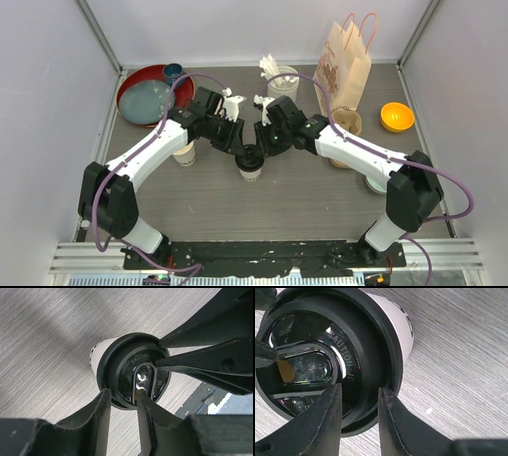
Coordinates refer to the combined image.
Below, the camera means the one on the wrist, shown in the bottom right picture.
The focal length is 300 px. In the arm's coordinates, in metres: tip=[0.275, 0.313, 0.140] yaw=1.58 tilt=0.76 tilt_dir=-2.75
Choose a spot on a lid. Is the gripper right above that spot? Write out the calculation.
Lid: pixel (363, 329)
Spot straight below the gripper: (358, 395)
Error right in the picture ≈ 0.002 m
Error up in the picture ≈ 0.033 m
Picture right, in the arm's axes = (cos(yaw), sin(yaw)) = (cos(1.58), sin(1.58)) = (-0.009, 1.000)
Picture up, in the arm's axes = (-sin(yaw), cos(yaw)) = (-1.000, -0.009)
Move = error right · picture right + error up · picture up = 0.002 · (-0.009, 1.000) + 0.033 · (-1.000, -0.009) = (-0.033, 0.002) m
Target = tip + move = (0.275, 0.313) + (-0.033, 0.002) = (0.242, 0.315) m
Distance to move = √((-0.033)² + 0.002²) = 0.033 m
Lined up (within 0.02 m)? 0.033 ≥ 0.02, so no
